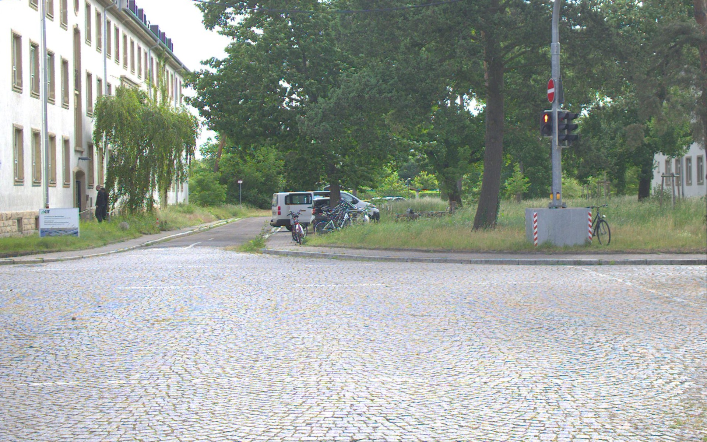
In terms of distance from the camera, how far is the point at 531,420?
8507 mm

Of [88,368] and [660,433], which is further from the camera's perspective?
[88,368]

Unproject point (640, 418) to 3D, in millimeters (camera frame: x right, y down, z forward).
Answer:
(1968, 1367, 8582)

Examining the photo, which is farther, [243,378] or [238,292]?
[238,292]

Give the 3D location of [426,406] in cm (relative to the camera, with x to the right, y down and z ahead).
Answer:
(54, 135, 899)

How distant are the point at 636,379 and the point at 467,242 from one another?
22.6 m

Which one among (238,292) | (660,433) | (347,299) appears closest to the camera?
(660,433)

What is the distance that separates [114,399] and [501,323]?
6.38 meters

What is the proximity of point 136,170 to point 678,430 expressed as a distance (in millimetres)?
54254

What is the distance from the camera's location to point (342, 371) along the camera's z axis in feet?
35.6

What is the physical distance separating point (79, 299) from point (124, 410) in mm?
10523

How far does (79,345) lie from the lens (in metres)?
13.0

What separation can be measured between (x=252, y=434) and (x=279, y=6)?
146ft

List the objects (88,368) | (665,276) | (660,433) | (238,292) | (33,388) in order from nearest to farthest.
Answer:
(660,433)
(33,388)
(88,368)
(238,292)
(665,276)

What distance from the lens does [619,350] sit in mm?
12243

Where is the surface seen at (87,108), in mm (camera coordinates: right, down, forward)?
(-12164, -4938, 58237)

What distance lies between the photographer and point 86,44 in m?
58.0

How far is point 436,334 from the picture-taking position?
44.4 feet

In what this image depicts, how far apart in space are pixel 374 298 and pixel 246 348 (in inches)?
257

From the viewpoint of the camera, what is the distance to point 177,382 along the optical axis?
10203 millimetres

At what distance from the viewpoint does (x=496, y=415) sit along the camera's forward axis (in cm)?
867

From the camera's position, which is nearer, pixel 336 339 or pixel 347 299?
pixel 336 339

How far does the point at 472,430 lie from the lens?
8115mm
